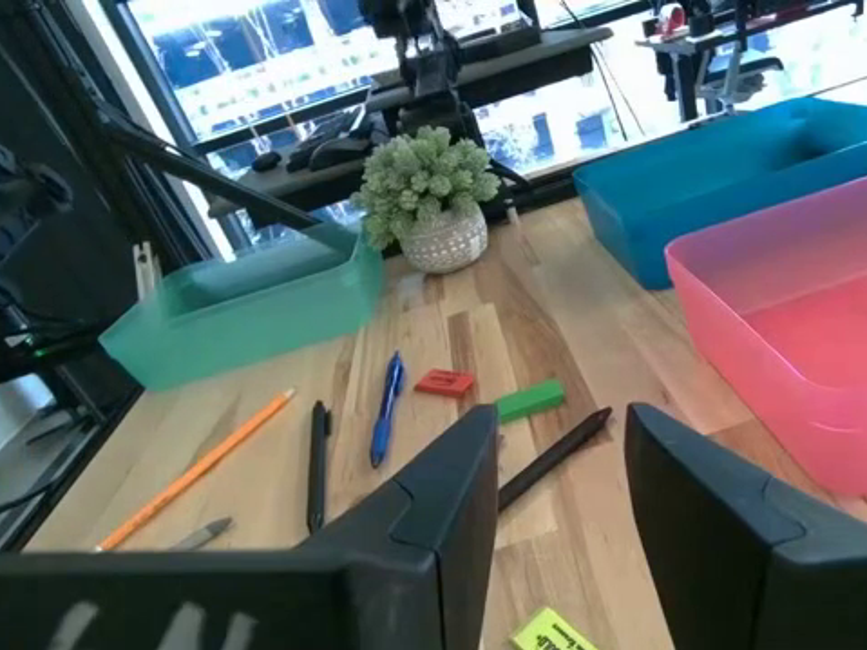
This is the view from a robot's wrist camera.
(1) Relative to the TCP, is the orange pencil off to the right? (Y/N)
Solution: N.
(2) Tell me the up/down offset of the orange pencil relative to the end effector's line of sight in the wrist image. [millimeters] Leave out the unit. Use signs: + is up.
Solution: -183
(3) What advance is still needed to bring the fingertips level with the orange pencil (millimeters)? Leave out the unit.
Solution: 274
